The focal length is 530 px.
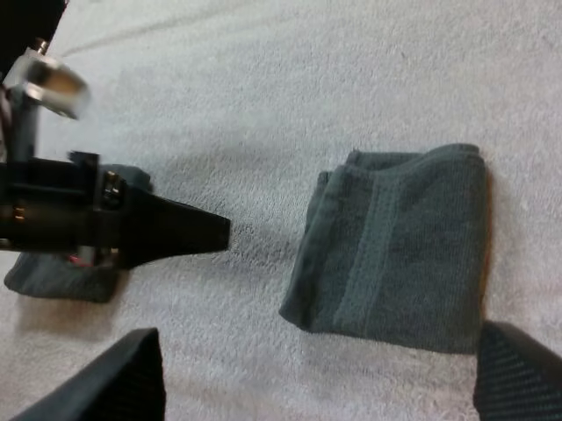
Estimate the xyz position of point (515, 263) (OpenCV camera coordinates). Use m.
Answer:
(0.151, 0.030, 0.357)

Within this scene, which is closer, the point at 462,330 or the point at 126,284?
the point at 462,330

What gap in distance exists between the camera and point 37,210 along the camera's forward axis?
30.0cm

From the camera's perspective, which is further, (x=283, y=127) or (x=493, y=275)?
(x=283, y=127)

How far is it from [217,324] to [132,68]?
35.2cm

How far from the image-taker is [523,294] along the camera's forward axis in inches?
13.70

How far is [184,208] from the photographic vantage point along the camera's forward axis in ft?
1.142

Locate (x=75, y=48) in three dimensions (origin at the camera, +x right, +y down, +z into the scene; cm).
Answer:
(-28.6, -22.9, 72.6)

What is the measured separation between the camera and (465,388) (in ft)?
1.127

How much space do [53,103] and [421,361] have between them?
0.281 metres

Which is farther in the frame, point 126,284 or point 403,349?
point 126,284

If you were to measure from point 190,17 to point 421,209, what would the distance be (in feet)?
1.265

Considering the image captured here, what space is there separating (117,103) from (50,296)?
0.775ft

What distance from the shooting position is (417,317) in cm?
37.1

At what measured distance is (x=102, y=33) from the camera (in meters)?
0.704

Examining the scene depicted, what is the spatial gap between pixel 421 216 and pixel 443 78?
0.121 metres

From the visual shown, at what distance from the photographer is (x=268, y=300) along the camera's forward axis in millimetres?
434

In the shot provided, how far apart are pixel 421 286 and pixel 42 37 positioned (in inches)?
27.11

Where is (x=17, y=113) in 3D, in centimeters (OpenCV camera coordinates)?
(-15.1, -5.9, 30.2)

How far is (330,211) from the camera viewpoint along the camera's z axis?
42.6 centimetres

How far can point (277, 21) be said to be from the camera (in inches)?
21.58
